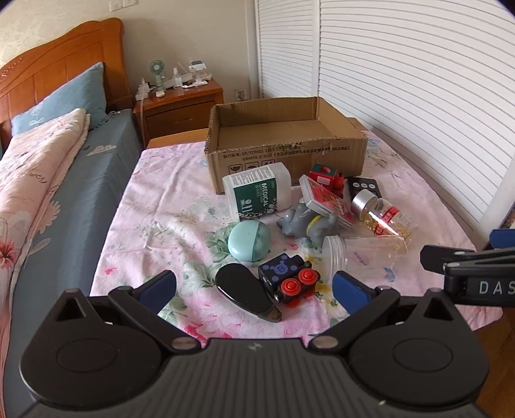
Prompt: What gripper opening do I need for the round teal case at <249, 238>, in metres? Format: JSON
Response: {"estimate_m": 0.050}

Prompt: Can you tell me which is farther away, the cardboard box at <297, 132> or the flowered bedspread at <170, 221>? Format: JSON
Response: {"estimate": "cardboard box"}

